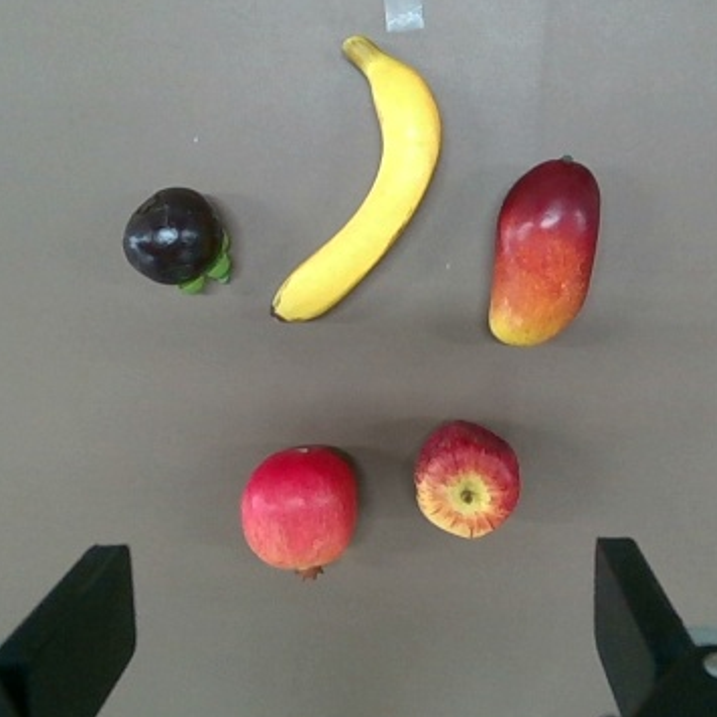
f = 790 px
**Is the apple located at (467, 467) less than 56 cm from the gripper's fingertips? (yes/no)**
yes

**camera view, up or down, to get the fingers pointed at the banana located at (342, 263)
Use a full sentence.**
In the wrist camera image, pointing straight at the banana located at (342, 263) requires the gripper to move up.

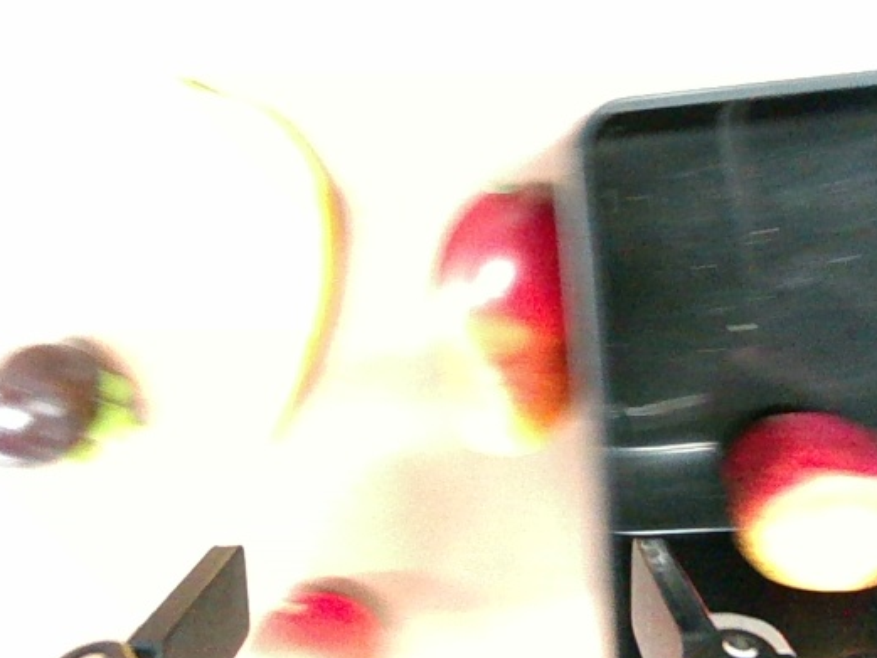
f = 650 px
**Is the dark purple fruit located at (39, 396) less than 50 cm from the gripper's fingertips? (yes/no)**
yes

